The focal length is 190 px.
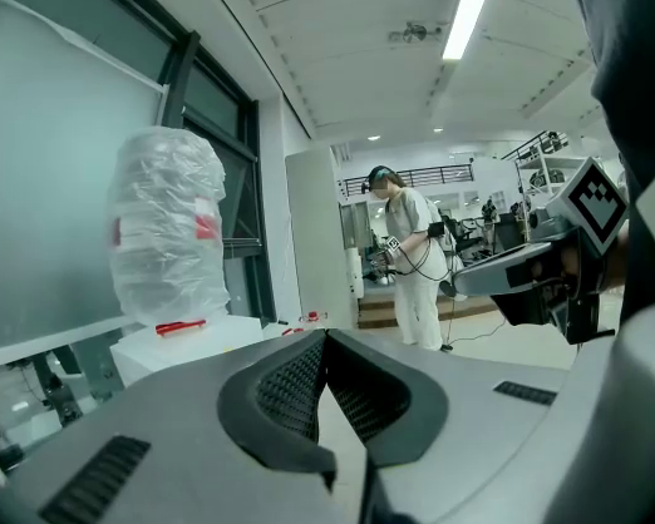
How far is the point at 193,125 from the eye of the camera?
2.811 feet

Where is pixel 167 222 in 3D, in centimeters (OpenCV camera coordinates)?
(-31.5, -7.0, 29.9)

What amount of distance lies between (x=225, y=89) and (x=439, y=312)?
3.296 m

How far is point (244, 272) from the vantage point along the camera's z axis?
1.727m

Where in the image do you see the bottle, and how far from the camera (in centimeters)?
(168, 227), 30.2 centimeters

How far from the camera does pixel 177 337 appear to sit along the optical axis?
13.05 inches

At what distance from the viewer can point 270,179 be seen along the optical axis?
1.605 metres

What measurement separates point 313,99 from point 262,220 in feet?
6.261

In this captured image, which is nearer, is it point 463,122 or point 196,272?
point 196,272

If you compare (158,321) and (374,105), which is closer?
(158,321)

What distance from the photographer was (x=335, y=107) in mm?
2250

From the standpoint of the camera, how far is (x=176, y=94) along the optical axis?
25.02 inches

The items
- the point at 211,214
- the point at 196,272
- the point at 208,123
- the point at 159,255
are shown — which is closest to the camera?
the point at 159,255

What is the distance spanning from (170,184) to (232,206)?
142.2 centimetres

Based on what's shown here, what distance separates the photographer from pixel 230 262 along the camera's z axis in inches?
67.65

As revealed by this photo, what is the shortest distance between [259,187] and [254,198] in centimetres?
12.6

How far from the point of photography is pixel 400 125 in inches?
99.62

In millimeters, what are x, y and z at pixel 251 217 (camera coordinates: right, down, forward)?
(-690, -396, 1608)
